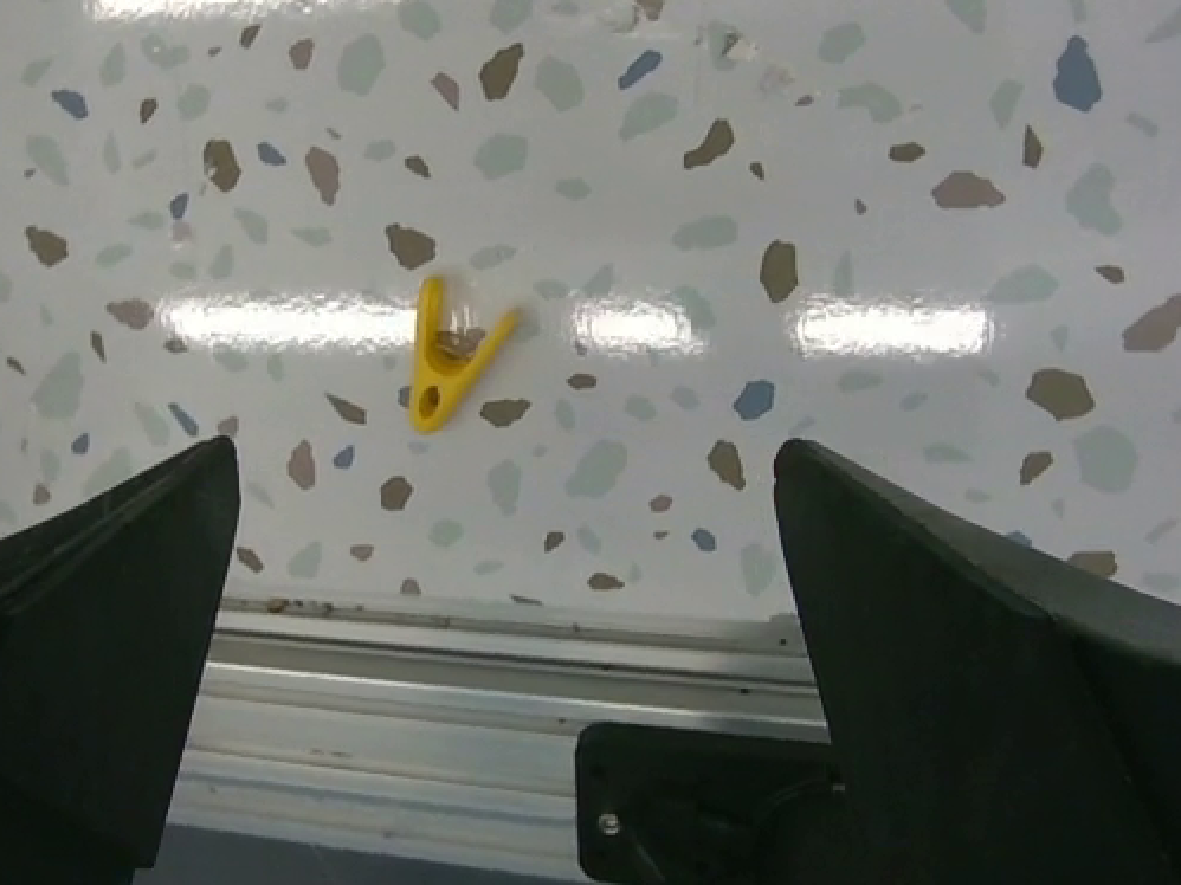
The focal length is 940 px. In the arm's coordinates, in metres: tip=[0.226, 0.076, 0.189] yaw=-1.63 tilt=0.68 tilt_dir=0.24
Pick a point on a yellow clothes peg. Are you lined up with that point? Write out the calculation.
Yellow clothes peg: at (443, 377)
Going straight down, the gripper lands at: (633, 284)
Error right in the image: about -0.065 m
Error up in the image: about -0.034 m
Image right, in the arm's axes = (cos(yaw), sin(yaw)) = (cos(-1.63), sin(-1.63)) = (-0.059, -0.998)
Image up, in the arm's axes = (-sin(yaw), cos(yaw)) = (0.998, -0.059)
Move = error right * image right + error up * image up = -0.065 * (-0.059, -0.998) + (-0.034) * (0.998, -0.059) = (-0.030, 0.067) m
New position = tip + move = (0.226, 0.076) + (-0.030, 0.067) = (0.196, 0.143) m
Length of the move = sqrt((-0.030)^2 + 0.067^2) = 0.073 m
Lined up (within 0.02 m)? 0.073 >= 0.02, so no
